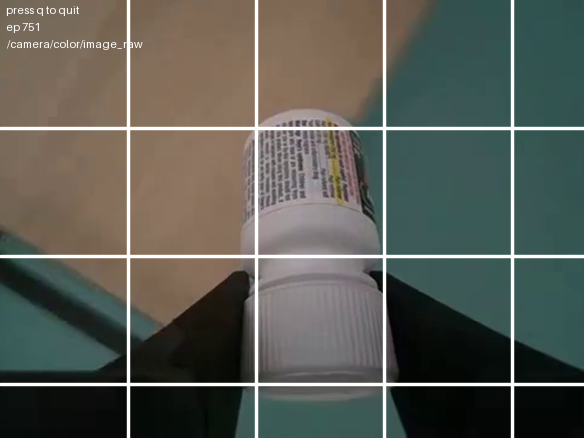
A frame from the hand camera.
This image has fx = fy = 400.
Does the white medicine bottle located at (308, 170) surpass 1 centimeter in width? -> yes
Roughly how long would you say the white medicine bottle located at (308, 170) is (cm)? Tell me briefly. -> Estimated 7.2 centimeters.
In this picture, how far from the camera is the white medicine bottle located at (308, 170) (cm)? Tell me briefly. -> About 9.6 centimeters.
